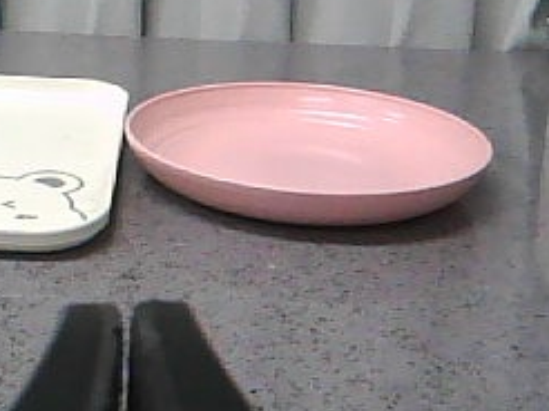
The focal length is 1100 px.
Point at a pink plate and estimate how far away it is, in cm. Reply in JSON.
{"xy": [275, 153], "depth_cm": 64.2}
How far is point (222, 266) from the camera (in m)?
0.502
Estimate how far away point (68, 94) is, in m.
0.743
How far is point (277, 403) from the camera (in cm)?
39.7
